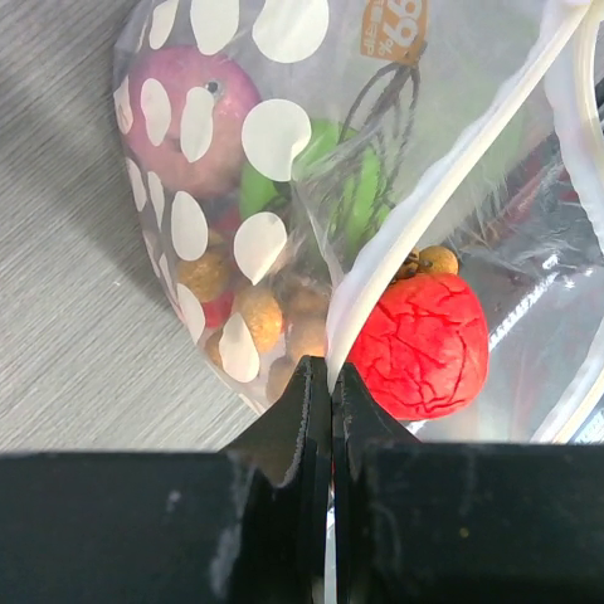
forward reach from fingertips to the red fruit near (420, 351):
31 millimeters
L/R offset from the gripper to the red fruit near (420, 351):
right 36 millimeters
